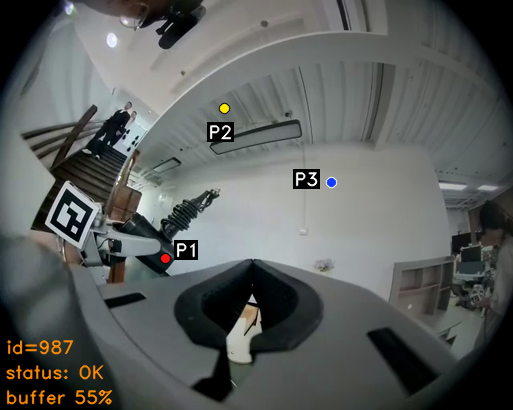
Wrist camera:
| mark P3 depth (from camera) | 121.5 cm |
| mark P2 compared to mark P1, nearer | mark P1 |
